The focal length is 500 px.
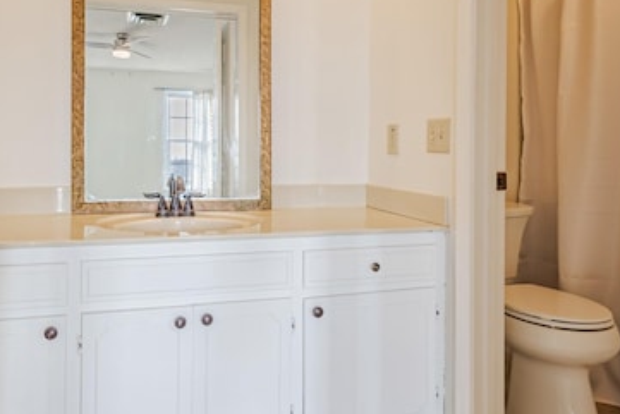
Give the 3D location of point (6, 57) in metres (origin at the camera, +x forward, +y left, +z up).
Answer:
(1.69, 1.13, 0.55)

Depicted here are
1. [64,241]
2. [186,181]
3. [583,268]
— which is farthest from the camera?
[583,268]

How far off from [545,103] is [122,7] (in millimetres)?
1944

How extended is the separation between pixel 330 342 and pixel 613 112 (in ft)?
5.11

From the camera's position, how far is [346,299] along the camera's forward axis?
1729mm

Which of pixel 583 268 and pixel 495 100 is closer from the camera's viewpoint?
pixel 495 100

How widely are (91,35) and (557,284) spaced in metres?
2.38

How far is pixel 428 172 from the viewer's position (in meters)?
1.90

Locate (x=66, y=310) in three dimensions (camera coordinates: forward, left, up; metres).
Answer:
(1.38, 0.69, -0.29)

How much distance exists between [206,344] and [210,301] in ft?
0.43

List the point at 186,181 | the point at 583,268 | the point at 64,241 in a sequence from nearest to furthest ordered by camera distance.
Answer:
1. the point at 64,241
2. the point at 186,181
3. the point at 583,268

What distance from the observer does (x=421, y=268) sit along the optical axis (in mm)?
1819

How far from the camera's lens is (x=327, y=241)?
1685 millimetres

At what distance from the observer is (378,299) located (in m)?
1.77

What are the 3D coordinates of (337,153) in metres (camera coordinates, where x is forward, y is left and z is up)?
(2.25, -0.11, 0.24)

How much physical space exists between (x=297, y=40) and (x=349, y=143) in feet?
1.66

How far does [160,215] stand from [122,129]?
1.20ft

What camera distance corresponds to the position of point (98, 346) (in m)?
1.43

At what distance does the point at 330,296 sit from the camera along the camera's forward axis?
5.60ft

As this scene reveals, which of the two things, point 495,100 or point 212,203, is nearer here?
point 495,100

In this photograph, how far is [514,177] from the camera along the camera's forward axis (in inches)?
104

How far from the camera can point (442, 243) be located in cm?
183
